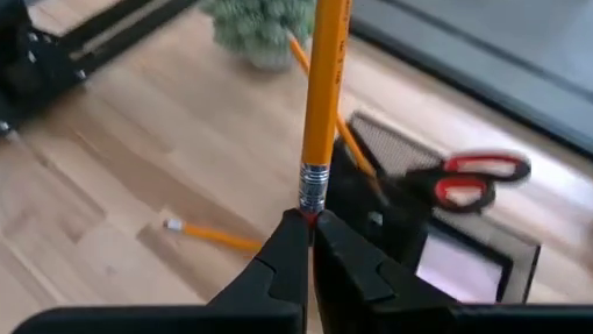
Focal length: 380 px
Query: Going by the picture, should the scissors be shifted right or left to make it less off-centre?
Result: left
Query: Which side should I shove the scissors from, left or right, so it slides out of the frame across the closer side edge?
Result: left
